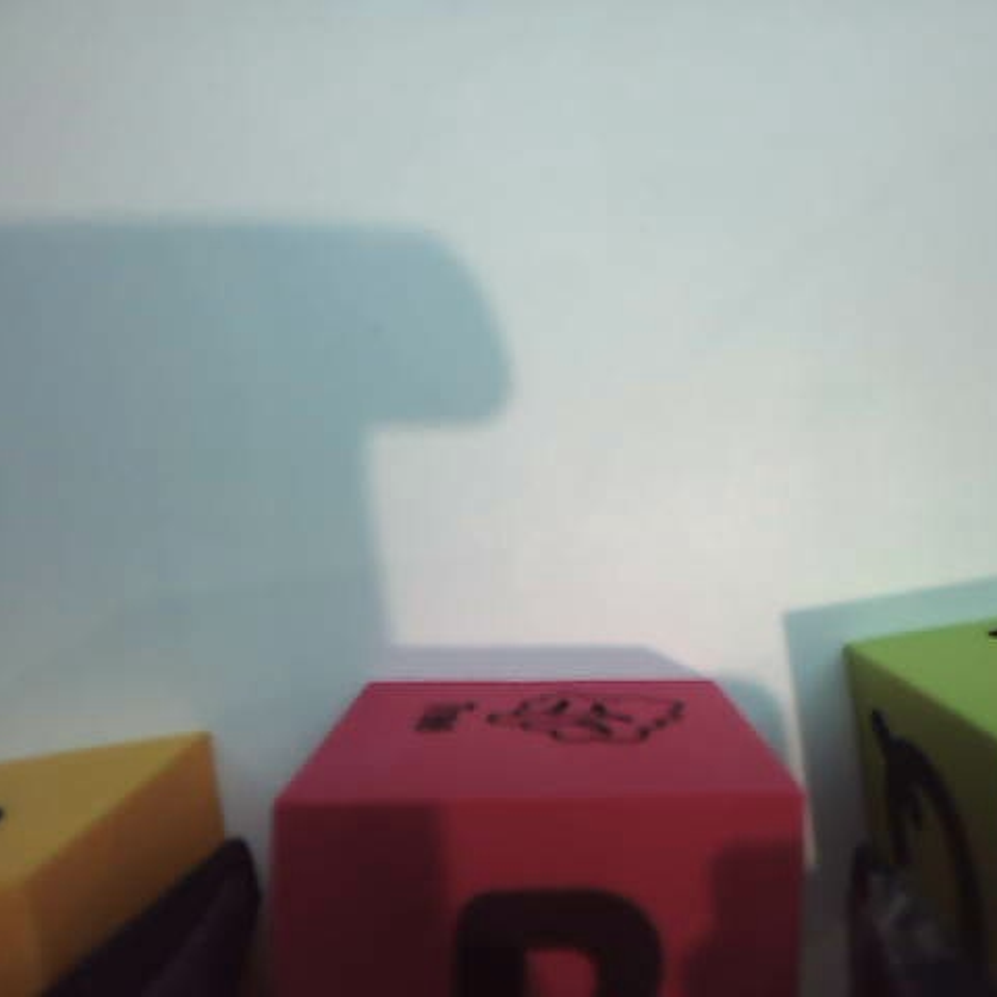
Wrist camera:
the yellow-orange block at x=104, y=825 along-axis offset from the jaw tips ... 0.7 cm
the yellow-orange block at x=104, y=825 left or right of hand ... left
